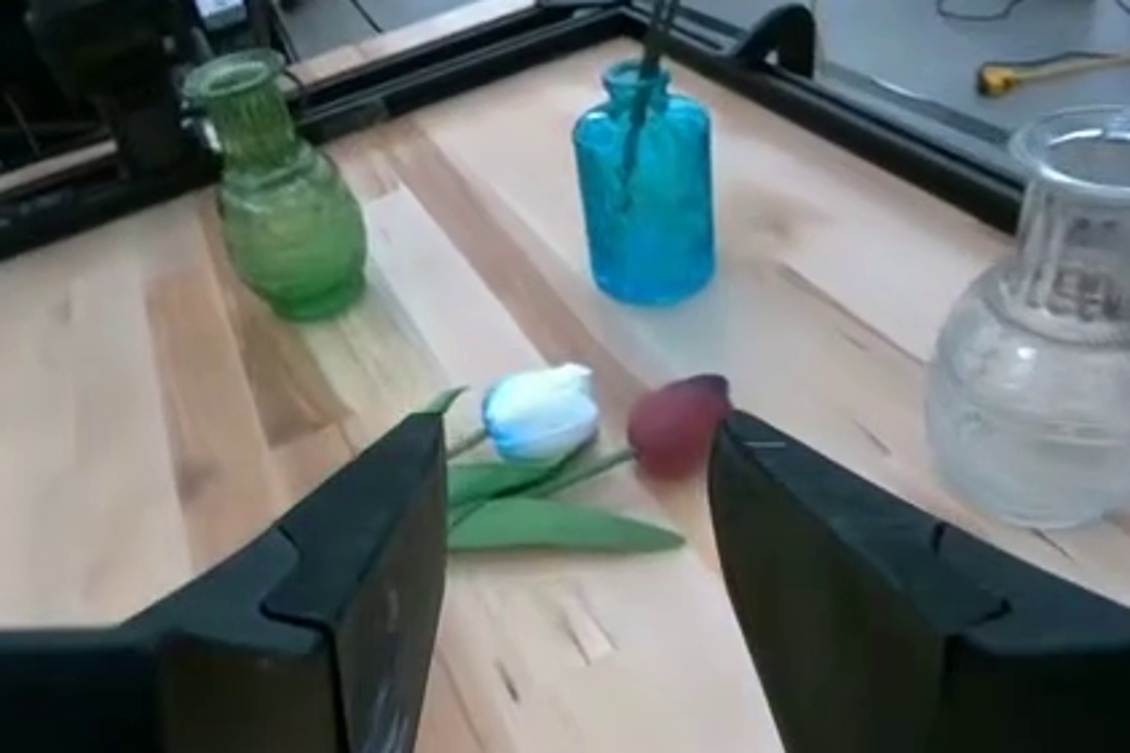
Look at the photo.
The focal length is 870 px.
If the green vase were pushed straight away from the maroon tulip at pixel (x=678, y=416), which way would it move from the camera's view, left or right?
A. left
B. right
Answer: A
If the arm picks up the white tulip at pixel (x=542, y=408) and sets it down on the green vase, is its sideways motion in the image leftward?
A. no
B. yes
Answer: B
